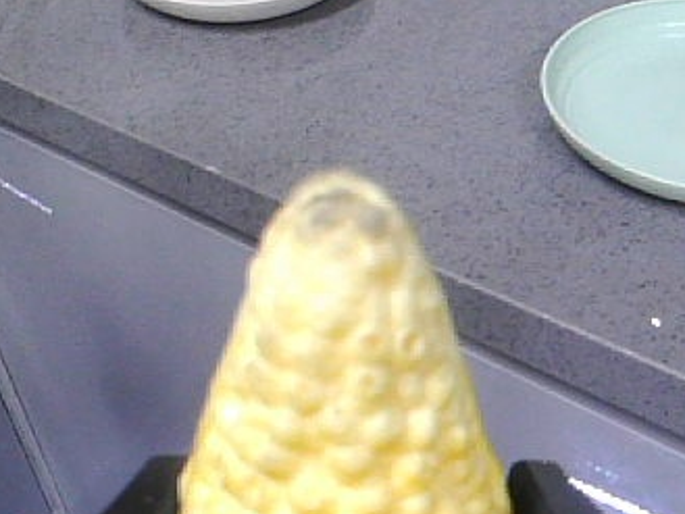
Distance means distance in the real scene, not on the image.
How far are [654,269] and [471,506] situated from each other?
1.503 feet

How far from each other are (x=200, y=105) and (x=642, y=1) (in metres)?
0.293

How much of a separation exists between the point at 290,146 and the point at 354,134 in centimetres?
4.0

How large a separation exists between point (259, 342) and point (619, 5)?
0.684 metres

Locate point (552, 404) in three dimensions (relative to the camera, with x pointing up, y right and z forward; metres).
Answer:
(-0.080, 0.113, 0.550)

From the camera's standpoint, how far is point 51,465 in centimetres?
117.6

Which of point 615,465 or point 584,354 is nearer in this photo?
point 584,354

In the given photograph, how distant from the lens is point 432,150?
0.615 metres

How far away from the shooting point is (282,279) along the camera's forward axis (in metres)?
0.093

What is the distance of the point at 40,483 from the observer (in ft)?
4.036

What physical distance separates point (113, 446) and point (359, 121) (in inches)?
20.31

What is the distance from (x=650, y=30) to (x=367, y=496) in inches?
24.90

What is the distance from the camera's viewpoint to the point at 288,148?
627mm

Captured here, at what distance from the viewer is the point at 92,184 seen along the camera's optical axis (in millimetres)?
722

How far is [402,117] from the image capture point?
0.641 metres

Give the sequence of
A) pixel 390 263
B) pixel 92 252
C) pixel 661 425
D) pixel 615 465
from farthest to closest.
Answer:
pixel 92 252
pixel 615 465
pixel 661 425
pixel 390 263

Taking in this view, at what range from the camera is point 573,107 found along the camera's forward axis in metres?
0.619

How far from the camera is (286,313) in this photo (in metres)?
0.092

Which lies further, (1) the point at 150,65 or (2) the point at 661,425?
(1) the point at 150,65

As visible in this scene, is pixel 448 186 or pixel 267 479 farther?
pixel 448 186

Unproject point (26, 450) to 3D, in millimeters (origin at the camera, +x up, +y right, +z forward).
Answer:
(-222, -362, 1182)

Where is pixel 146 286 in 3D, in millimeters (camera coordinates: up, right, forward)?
(-22, -146, 768)

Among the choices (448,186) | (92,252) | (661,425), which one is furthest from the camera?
(92,252)
